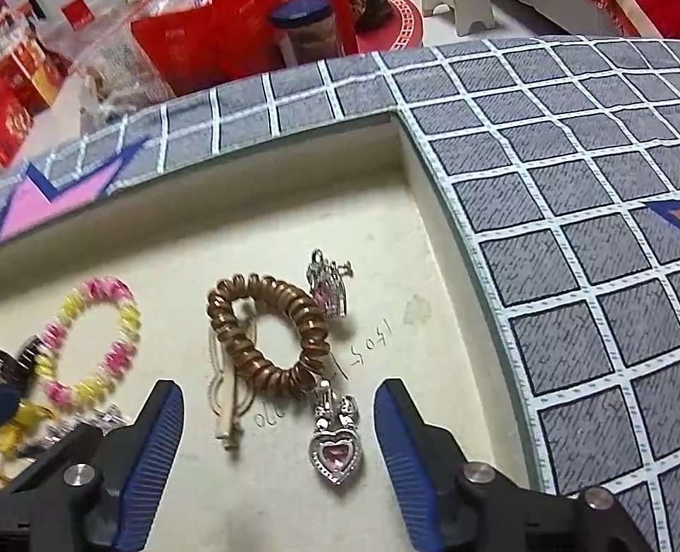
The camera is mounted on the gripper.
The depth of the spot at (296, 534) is 5.1 inches.
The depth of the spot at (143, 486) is 3.0 inches.
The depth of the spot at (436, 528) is 2.7 inches.
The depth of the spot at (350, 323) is 6.8 inches.
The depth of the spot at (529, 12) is 49.9 inches.
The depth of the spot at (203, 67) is 22.1 inches.
